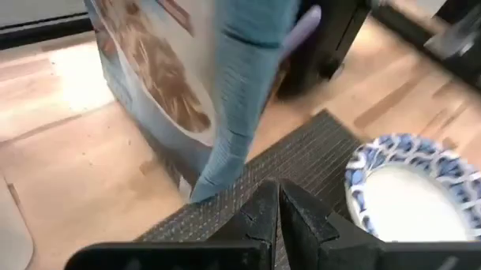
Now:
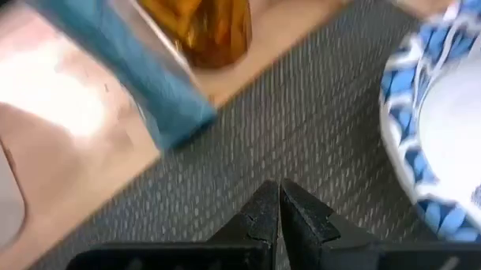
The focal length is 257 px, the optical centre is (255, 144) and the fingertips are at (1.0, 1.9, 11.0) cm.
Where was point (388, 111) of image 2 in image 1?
[352, 192]
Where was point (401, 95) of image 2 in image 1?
[358, 184]
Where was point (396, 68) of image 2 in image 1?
[353, 168]
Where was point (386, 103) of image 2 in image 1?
[350, 187]
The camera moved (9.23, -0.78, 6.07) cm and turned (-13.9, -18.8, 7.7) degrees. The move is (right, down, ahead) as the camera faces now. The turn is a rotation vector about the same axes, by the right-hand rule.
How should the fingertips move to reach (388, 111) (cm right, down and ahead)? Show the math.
Same point in image 1: (352, 192)
Lens distortion: small
Without the rotation = (352, 192) rotated by (13.9, 18.8, -7.7) degrees = (468, 110)
Disparity in x = 468 − 388 = 80 px
Pixels from centre = 468 − 255 = 213 px
Depth = (focal length × move right − pixels from centre × move ahead) / disparity = (257 × 9.23 − 213 × 6.07) / 80 = (2372.11 − 1292.91) / 80 = 1079.2 / 80 = 13.5 cm
Right of the camera = (x − centre x) × depth / focal length = (388 − 255) × 13.5 / 257 = 7.0 cm
Down from the camera = (y − centre y) × depth / focal length = (111 − 144) × 13.5 / 257 = -1.7 cm
Offset = (right, down, depth) − fingertips = (7.0, -1.7, 13.5) − (1.0, 1.9, 11.0) = (6.0, -3.6, 2.5) cm
Would closing now pinch that exact spot? no
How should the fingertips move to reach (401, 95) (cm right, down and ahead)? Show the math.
Same point in image 1: (358, 184)
Lens distortion: small
Without the rotation = (358, 184) rotated by (13.9, 18.8, -7.7) degrees = (477, 99)
Disparity in x = 477 − 401 = 76 px
Pixels from centre = 477 − 255 = 222 px
Depth = (focal length × move right − pixels from centre × move ahead) / disparity = (257 × 9.23 − 222 × 6.07) / 76 = (2372.11 − 1347.54) / 76 = 1024.57 / 76 = 13.5 cm
Right of the camera = (x − centre x) × depth / focal length = (401 − 255) × 13.5 / 257 = 7.7 cm
Down from the camera = (y − centre y) × depth / focal length = (95 − 144) × 13.5 / 257 = -2.6 cm
Offset = (right, down, depth) − fingertips = (7.7, -2.6, 13.5) − (1.0, 1.9, 11.0) = (6.7, -4.5, 2.5) cm
Would closing now pinch that exact spot? no
